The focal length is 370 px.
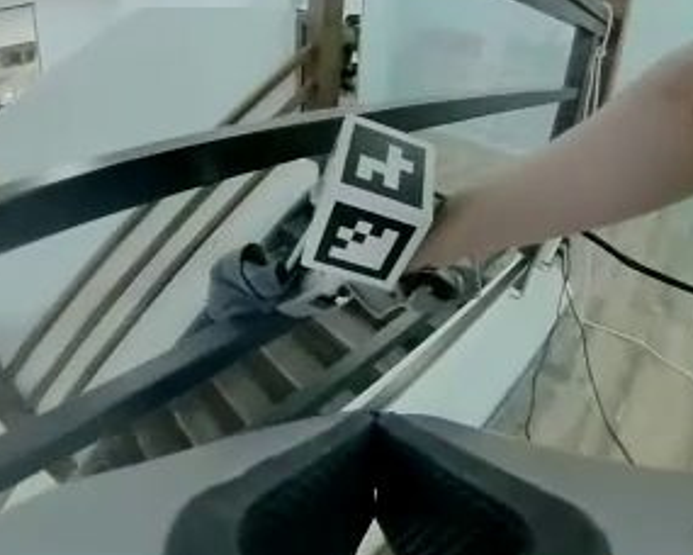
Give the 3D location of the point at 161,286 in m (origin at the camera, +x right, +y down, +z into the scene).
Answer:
(-0.933, 0.054, 1.772)

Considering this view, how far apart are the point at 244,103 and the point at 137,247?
860mm

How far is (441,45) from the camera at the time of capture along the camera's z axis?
9.665 ft

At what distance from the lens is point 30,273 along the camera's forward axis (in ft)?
4.446

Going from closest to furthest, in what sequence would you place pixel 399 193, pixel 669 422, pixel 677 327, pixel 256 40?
pixel 399 193 → pixel 669 422 → pixel 677 327 → pixel 256 40

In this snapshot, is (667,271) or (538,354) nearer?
(538,354)

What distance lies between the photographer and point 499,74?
2.707 metres

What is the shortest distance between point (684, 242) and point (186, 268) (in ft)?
9.523

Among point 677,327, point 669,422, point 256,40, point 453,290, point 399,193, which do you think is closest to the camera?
point 399,193

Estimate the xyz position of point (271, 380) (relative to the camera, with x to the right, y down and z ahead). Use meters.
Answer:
(-0.361, 0.496, 1.735)

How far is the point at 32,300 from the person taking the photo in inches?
55.40

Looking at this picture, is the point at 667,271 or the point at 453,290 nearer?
the point at 453,290

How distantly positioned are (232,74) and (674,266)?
2469 millimetres

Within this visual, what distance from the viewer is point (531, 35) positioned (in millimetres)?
2363

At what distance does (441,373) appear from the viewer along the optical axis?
0.966 metres

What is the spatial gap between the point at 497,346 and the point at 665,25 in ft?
8.687

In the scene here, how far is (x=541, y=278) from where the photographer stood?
4.181 ft

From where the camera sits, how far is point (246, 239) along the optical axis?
198.0 cm

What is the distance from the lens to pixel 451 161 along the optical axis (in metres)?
2.604

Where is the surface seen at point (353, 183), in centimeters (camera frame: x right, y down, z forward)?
(0.4, -5.3, 20.1)

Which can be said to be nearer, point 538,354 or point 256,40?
point 538,354

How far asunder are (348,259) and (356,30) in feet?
12.559

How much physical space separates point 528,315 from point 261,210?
4.726 feet
